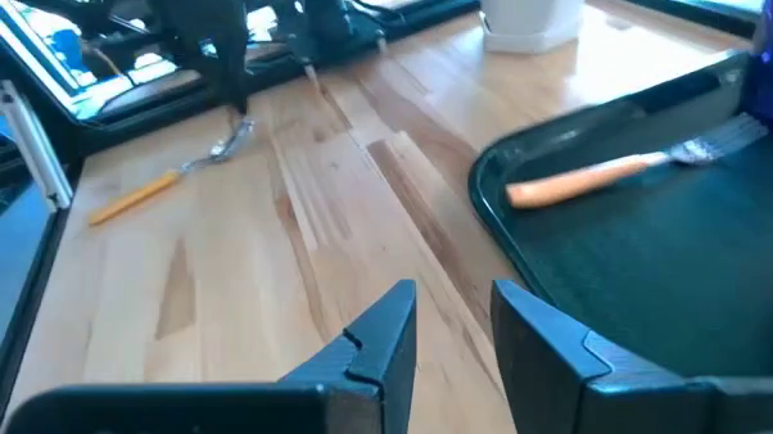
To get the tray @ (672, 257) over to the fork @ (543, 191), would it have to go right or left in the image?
left
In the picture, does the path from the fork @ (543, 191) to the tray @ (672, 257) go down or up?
down
